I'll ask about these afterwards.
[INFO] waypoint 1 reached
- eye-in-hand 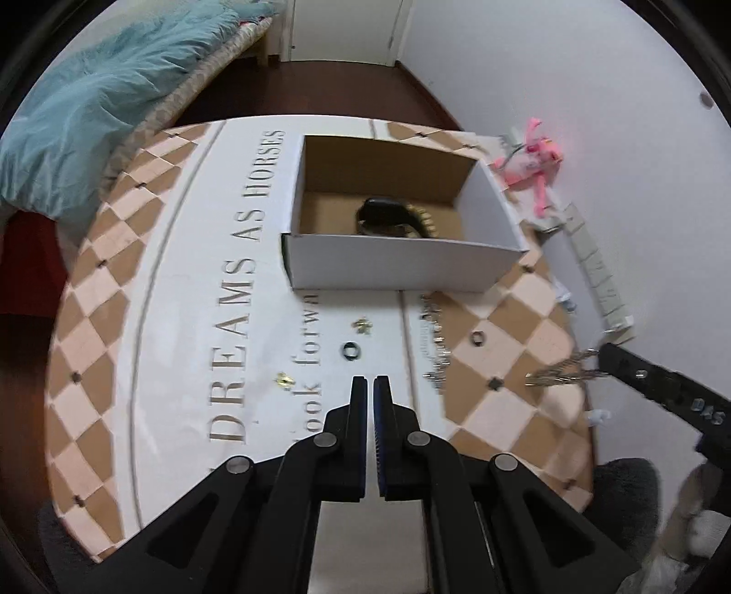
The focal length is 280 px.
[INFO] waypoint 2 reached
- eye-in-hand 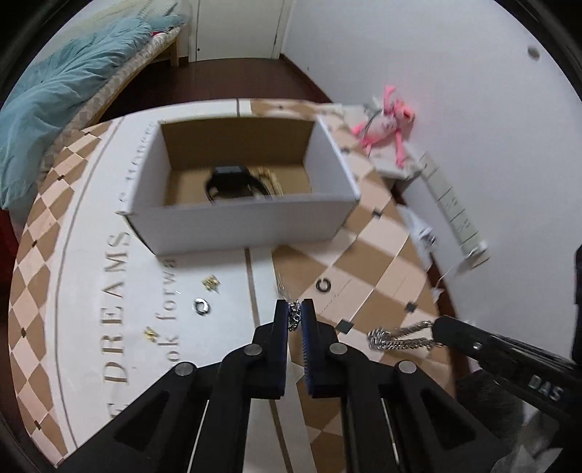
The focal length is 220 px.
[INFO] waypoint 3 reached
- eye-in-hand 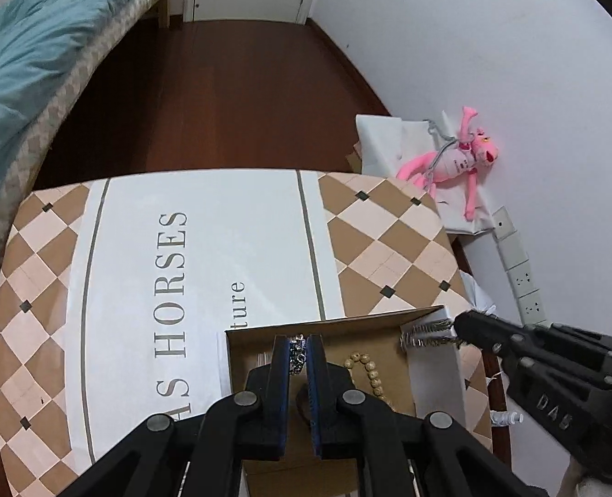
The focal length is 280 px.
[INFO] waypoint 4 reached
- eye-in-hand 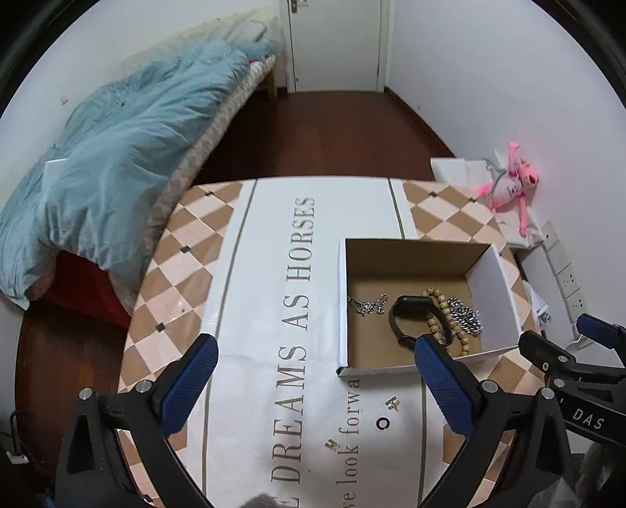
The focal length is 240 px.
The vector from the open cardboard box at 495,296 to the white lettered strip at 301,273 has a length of 23 cm.
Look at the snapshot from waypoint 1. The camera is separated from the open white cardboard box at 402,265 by 20 cm.
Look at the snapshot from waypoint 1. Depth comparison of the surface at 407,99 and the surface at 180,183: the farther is the surface at 407,99.
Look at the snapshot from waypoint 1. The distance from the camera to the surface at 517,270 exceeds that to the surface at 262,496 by 22 cm.
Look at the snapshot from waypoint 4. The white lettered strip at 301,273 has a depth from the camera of 29 cm.
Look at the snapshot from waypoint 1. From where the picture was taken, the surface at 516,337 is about 24 cm away.
